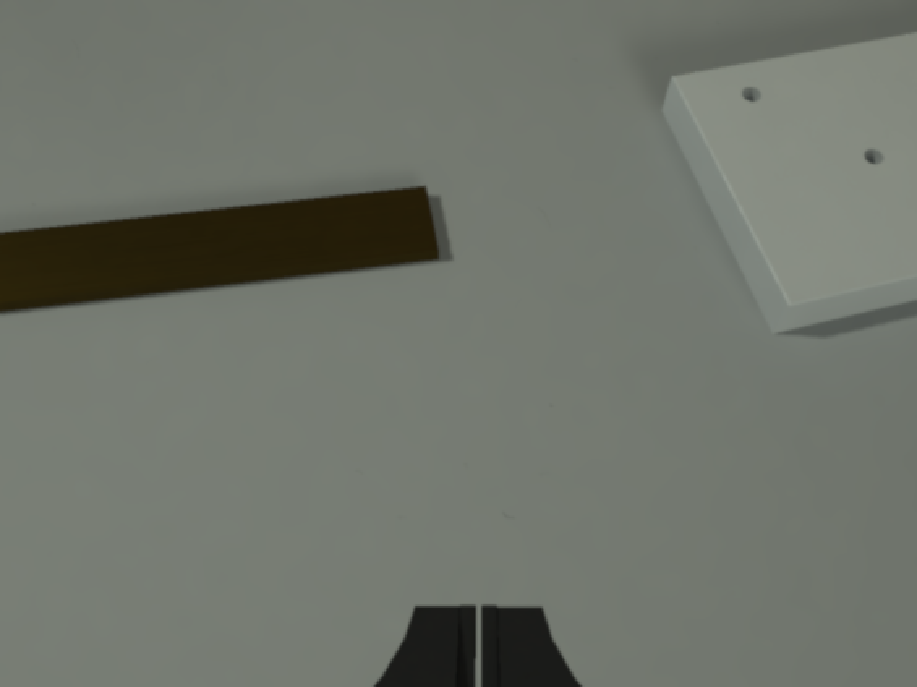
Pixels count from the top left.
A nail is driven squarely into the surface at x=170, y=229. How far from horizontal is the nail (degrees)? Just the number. 90
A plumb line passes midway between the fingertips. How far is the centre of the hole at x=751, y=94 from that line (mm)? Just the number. 200
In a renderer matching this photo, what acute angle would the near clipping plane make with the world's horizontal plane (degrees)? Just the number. 31
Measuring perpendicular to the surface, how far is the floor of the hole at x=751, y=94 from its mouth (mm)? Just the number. 4
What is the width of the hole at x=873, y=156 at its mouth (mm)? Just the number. 6
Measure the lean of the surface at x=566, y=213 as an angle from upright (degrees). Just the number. 90
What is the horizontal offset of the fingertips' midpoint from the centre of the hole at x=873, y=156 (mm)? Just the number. 197
